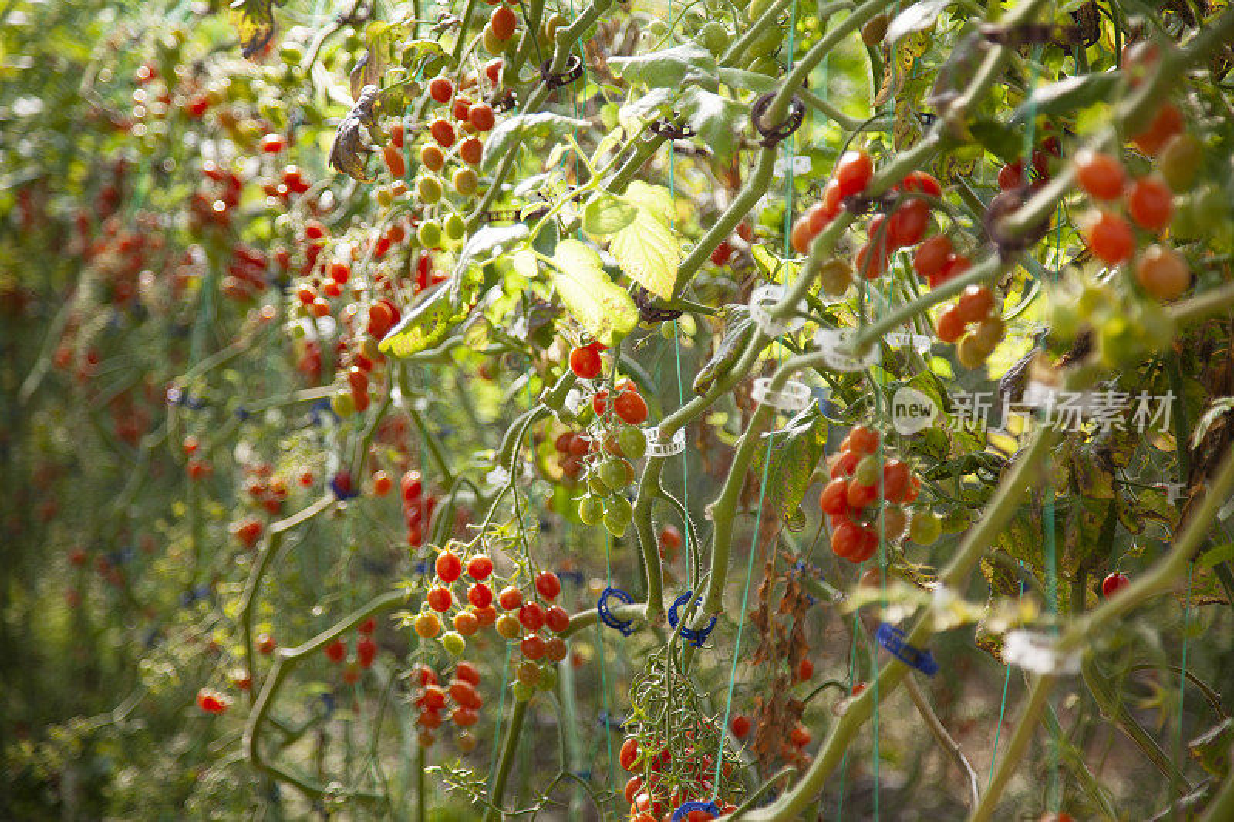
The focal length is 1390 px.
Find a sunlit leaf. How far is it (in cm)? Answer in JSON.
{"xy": [591, 293], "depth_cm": 84.3}
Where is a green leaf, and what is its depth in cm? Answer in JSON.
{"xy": [648, 241], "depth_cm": 85.6}
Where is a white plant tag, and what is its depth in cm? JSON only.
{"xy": [1038, 654], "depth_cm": 60.1}
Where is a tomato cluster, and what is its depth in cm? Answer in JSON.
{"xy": [1140, 212], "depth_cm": 56.4}
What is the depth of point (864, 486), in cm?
75.4
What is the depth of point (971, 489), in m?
0.94
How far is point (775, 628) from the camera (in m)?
1.11
